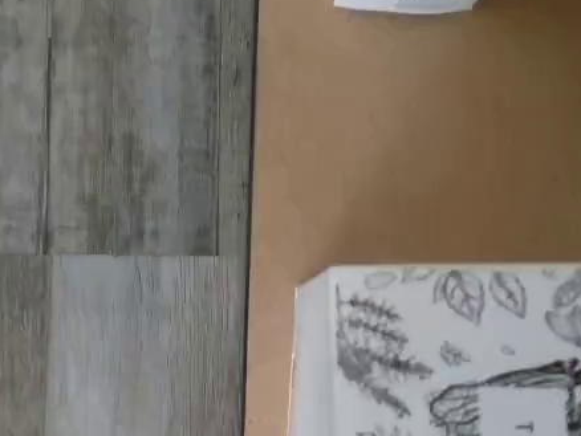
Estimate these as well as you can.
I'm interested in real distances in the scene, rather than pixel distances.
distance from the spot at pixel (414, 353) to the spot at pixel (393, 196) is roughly 19.3 cm
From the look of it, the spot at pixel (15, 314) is 38.9 cm from the camera.
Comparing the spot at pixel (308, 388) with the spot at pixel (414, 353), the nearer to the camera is the spot at pixel (414, 353).
